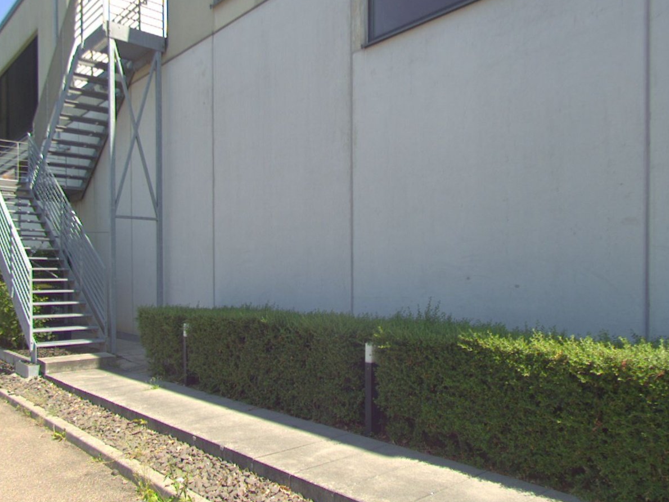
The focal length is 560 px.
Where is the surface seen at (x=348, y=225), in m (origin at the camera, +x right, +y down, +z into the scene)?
(0.14, -0.27, 6.30)

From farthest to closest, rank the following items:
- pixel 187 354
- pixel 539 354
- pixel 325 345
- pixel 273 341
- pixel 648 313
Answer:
pixel 187 354 → pixel 273 341 → pixel 325 345 → pixel 648 313 → pixel 539 354

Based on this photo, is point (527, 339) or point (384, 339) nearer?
point (527, 339)

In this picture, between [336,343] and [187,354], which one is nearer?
[336,343]

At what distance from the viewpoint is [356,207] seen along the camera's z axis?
6.23m

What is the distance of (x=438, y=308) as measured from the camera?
214 inches

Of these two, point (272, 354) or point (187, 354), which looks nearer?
point (272, 354)

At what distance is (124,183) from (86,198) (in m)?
2.07

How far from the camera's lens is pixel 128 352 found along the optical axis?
9.25 meters

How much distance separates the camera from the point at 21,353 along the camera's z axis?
888cm

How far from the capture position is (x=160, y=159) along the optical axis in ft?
30.3

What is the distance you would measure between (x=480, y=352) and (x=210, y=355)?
11.1 feet

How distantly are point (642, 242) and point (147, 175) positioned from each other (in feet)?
26.4

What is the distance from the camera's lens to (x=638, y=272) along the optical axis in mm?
4234

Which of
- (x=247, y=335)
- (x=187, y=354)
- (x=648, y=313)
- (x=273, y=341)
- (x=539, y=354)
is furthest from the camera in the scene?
(x=187, y=354)

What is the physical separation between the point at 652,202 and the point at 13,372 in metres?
8.25

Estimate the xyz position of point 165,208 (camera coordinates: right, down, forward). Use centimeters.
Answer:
(-289, -70, 936)

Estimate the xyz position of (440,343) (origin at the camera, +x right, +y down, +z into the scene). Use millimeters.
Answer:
(733, 627, 3988)

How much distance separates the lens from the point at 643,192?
14.0ft

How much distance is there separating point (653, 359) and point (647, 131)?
1.86 m

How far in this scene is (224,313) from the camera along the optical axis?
6950 mm

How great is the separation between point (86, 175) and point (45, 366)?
589cm

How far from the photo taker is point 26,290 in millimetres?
7651
